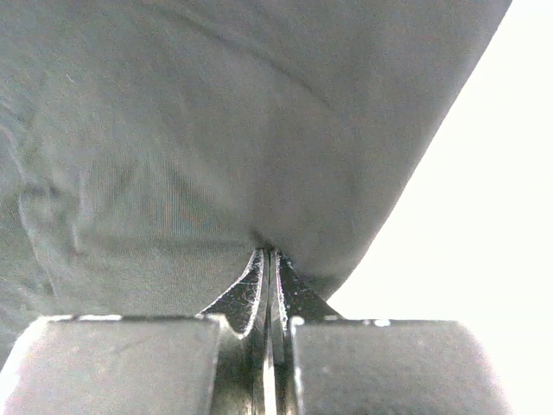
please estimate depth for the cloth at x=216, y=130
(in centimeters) 12.8 centimeters
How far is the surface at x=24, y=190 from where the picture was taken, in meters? 0.145 meters
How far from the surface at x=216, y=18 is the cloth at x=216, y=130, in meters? 0.038 meters
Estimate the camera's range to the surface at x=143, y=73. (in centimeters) 12.5 centimeters
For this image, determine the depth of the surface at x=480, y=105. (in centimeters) 11.7 centimeters
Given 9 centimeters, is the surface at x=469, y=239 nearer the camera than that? No
